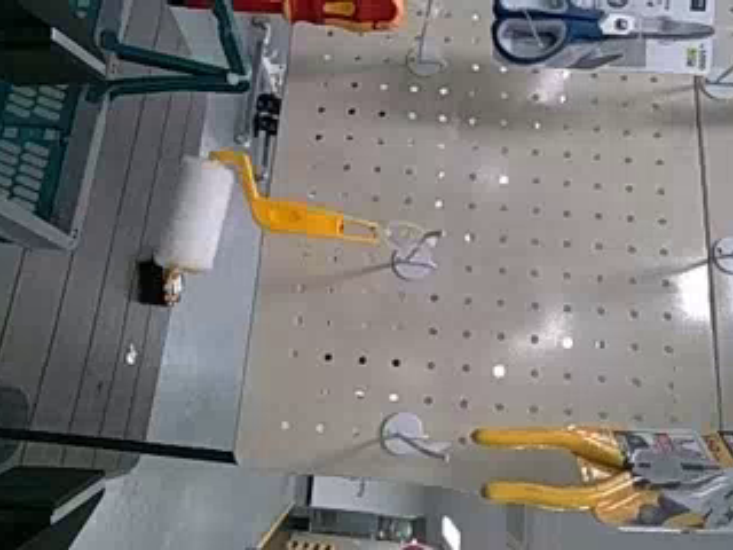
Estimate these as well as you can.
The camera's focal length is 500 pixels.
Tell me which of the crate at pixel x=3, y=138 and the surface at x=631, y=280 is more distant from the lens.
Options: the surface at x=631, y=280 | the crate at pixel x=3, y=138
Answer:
the surface at x=631, y=280
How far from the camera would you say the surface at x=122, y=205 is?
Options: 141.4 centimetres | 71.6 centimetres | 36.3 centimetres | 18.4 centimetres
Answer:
71.6 centimetres
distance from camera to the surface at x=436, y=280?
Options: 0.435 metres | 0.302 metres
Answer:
0.435 metres
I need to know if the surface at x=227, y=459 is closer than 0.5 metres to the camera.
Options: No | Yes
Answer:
Yes
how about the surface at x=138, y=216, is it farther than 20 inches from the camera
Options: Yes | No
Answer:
Yes
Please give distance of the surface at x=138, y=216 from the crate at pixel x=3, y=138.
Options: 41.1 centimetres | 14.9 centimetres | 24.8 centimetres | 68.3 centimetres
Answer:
41.1 centimetres
